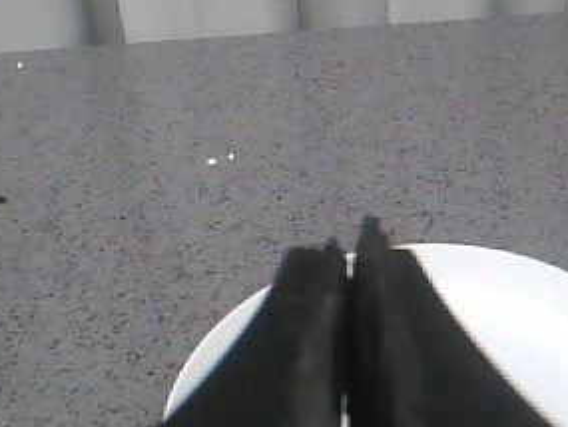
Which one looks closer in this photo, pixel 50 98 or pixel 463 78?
pixel 463 78

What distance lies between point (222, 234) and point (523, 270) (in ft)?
0.521

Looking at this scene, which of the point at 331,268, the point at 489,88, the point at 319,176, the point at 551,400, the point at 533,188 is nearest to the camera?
the point at 331,268

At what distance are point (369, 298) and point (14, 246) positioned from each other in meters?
0.434

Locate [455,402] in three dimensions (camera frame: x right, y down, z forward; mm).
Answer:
(14, 16, 84)

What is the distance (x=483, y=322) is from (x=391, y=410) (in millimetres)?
341

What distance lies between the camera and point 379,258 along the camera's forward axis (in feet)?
0.380

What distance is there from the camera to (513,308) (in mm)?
417

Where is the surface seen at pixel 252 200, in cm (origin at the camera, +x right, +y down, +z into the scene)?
(-1.7, -0.7, 52.8)

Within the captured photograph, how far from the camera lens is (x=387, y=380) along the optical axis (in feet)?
0.298

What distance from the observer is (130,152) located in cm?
59.0

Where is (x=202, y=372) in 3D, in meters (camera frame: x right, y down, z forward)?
(-0.031, 0.060, 0.390)

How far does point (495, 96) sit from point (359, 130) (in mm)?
91

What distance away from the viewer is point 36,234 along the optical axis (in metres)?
0.525

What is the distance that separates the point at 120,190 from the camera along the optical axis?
1.821 feet

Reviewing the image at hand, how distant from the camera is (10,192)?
567 millimetres

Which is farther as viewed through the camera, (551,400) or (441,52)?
(441,52)

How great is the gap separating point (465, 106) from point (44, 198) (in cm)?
25.1

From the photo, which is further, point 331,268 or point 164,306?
point 164,306

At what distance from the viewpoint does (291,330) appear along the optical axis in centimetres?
10.0

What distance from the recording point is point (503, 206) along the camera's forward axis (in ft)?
1.621

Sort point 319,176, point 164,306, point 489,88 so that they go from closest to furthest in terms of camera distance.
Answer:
1. point 164,306
2. point 319,176
3. point 489,88
